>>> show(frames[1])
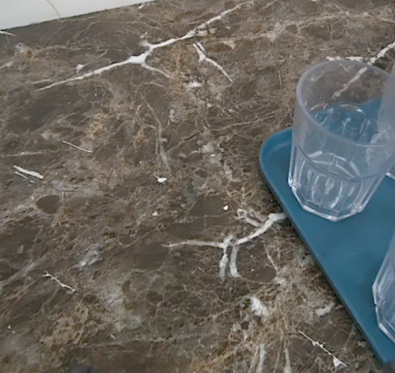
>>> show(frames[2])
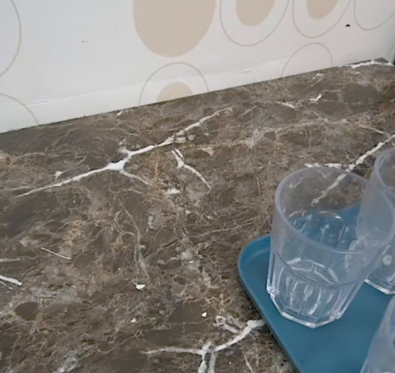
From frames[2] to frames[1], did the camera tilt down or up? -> Down.
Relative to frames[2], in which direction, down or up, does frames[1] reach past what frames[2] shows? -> Down.
